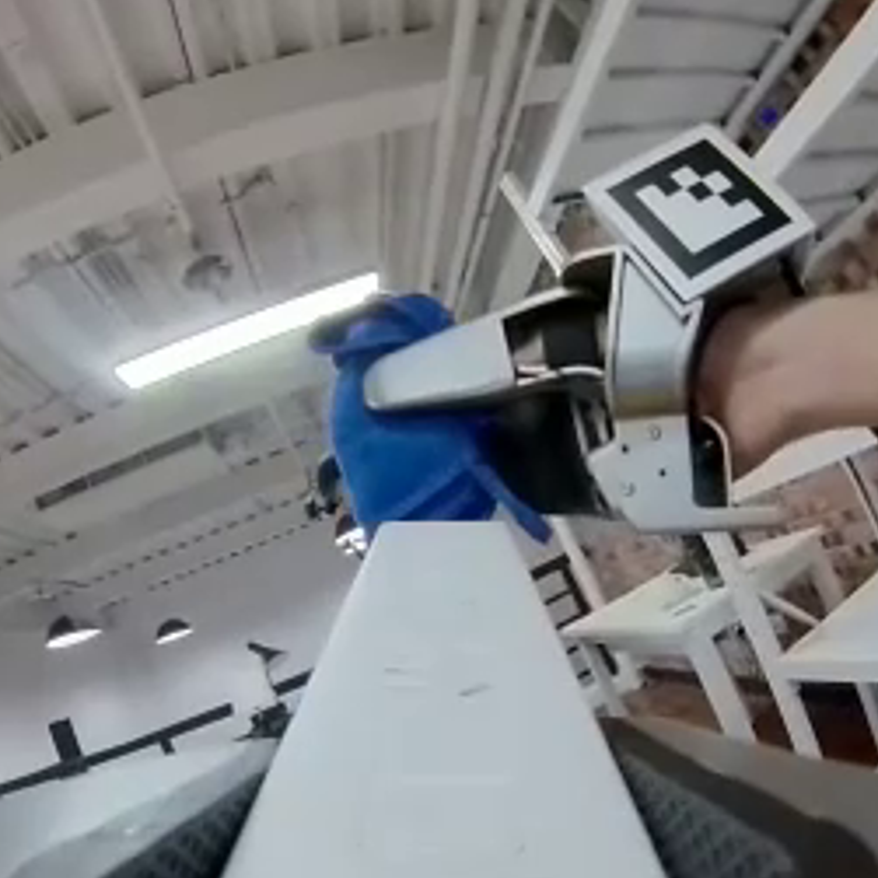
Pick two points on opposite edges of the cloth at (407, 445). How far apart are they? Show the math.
Real size: about 6.6 cm
Endpoints: (339, 478), (475, 413)
Apparent size = sqrt((475 - 339)^2 + (478 - 413)^2) = 151 px
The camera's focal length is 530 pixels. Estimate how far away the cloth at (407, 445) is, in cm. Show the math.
Distance = focal length * real size / apparent size = 530 * 6.6 / 151 = 23.2 cm
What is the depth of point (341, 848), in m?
0.06
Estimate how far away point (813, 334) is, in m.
0.16
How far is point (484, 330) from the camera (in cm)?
20.1
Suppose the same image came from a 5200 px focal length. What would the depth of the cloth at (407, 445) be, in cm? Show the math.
Distance = focal length * real size / apparent size = 5200 * 6.6 / 151 = 227.3 cm
